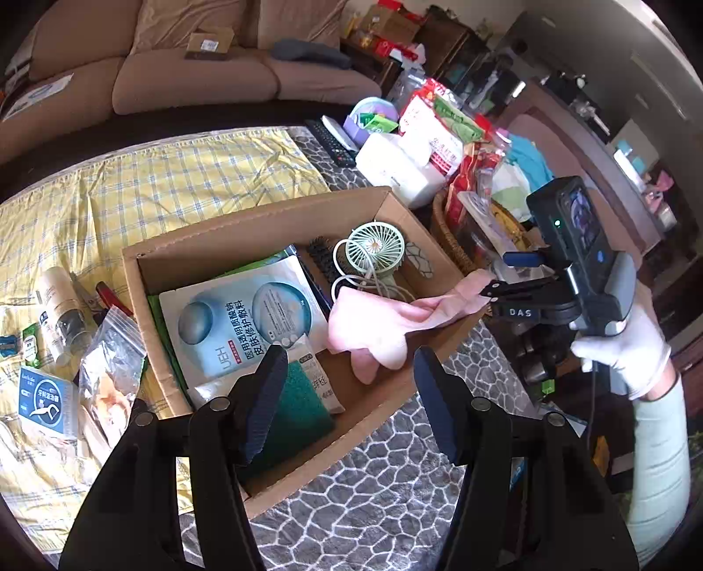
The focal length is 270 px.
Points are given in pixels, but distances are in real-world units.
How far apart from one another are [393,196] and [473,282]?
189mm

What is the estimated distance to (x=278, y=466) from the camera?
172 mm

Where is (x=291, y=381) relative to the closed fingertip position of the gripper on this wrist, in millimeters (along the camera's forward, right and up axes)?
(82, -48, -48)

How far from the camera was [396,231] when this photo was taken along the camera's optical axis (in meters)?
0.38

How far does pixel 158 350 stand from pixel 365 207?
0.32 metres

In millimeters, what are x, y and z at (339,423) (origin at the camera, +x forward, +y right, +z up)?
(221, -9, -126)

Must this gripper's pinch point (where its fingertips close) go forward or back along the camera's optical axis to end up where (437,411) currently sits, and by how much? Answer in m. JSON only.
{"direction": "back", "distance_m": 0.046}

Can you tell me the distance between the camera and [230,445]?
0.212 ft

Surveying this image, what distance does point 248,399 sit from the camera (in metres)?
0.08

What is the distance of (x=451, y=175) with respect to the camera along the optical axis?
52.1cm

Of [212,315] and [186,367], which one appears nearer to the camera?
[186,367]

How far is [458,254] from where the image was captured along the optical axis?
42.2 cm

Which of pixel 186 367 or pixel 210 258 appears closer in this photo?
pixel 186 367

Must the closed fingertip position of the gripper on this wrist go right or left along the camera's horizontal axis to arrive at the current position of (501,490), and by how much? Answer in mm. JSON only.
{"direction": "right", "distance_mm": 37}

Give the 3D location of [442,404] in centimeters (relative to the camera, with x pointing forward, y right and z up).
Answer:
(8.1, 3.1, -4.1)

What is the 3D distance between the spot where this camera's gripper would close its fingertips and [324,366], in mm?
177

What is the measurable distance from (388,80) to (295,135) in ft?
3.51

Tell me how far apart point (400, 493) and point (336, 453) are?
0.16 metres

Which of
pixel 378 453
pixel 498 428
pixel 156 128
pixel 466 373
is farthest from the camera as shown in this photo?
pixel 156 128

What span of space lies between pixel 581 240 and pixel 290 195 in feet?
1.32

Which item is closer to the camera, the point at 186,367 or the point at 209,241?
the point at 186,367

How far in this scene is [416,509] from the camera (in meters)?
0.24

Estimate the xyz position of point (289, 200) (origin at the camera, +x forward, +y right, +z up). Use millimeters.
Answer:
(286, -66, 91)

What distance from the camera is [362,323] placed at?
268 millimetres

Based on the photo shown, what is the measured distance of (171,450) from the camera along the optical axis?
2.39 inches

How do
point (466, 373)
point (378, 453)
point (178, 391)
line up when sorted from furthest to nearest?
point (466, 373), point (378, 453), point (178, 391)

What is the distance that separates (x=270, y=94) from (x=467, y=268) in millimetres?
950
